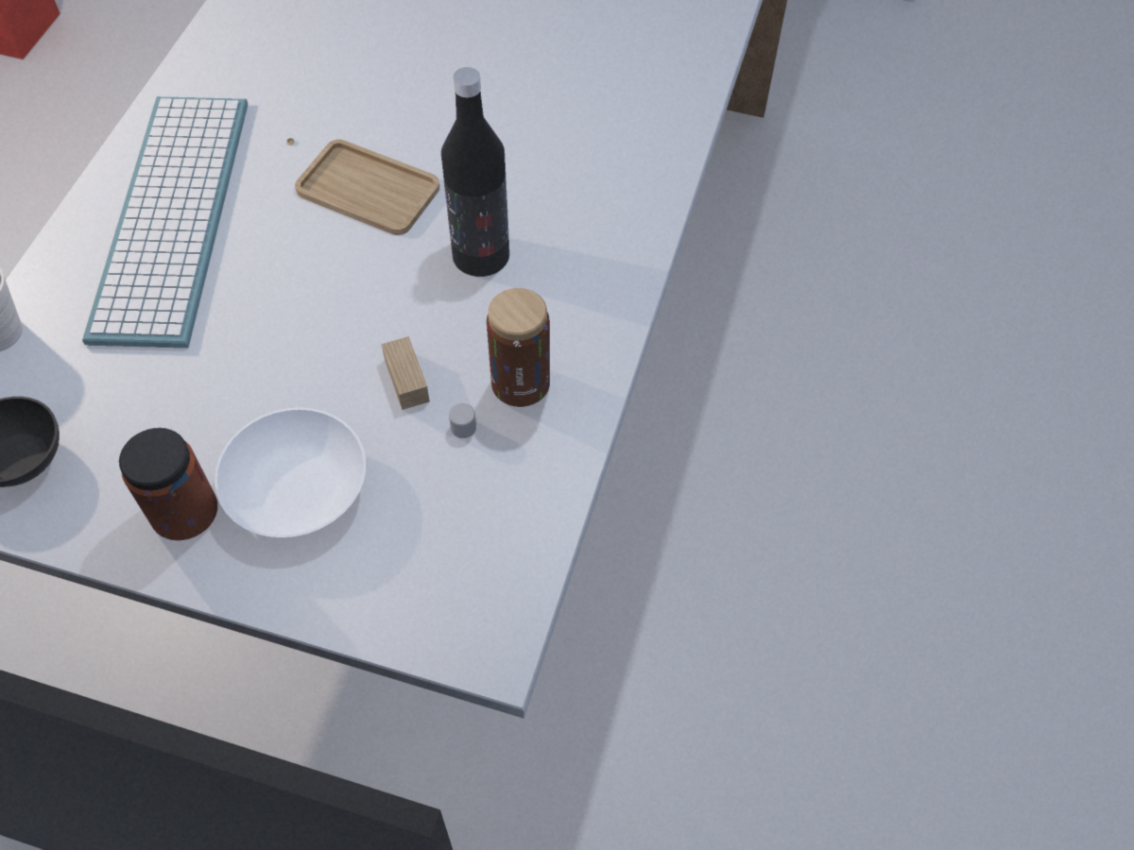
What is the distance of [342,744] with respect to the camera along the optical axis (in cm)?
184.0

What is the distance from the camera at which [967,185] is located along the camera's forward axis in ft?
8.142

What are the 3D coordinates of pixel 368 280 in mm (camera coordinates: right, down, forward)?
(-258, -187, 1539)

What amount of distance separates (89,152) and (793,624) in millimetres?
1748

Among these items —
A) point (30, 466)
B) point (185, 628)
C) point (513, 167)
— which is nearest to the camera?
point (30, 466)

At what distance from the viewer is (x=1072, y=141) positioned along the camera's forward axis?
2.554m

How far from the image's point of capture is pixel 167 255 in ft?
5.041

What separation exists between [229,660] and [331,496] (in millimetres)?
681

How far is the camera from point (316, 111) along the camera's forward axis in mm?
1703

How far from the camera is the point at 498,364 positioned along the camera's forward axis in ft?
4.487

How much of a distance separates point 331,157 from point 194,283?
0.914 ft

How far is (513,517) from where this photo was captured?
4.450 feet

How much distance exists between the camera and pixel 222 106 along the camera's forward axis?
1.684 meters

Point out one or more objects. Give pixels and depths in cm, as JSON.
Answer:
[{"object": "bottle", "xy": [474, 183], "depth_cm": 139.8}, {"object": "keyboard", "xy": [167, 225], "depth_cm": 156.4}]

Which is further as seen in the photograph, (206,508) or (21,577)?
(21,577)

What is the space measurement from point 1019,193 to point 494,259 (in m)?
1.431

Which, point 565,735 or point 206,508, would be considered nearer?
point 206,508

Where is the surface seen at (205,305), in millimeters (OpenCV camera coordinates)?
(-462, -153, 1515)
